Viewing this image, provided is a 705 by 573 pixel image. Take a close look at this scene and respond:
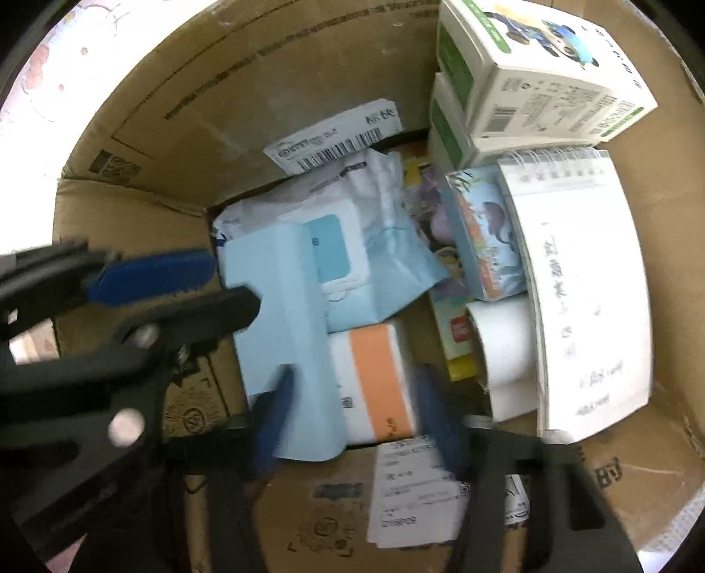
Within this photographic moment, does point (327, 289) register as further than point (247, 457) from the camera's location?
Yes

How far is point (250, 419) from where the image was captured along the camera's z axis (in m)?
0.07

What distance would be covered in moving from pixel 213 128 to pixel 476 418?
0.21m

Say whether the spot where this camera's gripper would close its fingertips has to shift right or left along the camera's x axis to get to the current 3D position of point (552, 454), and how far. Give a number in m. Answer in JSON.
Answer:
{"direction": "right", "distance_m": 0.054}

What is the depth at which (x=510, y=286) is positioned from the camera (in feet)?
0.44

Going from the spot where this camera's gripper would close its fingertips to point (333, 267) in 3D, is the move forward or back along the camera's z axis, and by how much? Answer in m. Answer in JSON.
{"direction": "forward", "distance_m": 0.080}

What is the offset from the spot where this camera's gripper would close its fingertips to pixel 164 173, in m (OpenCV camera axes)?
(-0.140, -0.125, 0.018)

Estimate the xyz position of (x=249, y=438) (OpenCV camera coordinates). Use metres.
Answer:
(-0.029, 0.040, 0.063)

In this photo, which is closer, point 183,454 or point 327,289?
point 183,454

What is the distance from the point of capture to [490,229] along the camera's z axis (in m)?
0.14

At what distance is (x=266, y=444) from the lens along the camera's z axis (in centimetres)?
6.7

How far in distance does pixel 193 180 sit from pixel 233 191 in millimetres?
44

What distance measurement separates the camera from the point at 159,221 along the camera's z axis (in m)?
0.16

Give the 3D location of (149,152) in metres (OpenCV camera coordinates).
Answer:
(-0.137, -0.094, 0.123)

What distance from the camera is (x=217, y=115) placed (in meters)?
0.13

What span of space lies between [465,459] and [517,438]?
0.02 meters

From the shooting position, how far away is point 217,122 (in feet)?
0.43

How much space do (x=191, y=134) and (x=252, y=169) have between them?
0.07m

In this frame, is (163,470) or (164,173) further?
(164,173)

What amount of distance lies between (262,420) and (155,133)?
0.17m

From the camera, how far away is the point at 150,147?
12.0 centimetres

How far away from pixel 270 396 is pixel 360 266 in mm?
137

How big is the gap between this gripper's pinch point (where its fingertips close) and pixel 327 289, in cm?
9.4

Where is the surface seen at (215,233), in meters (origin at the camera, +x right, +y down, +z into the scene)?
(-0.125, -0.054, 0.217)

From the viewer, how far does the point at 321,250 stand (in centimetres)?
21.1
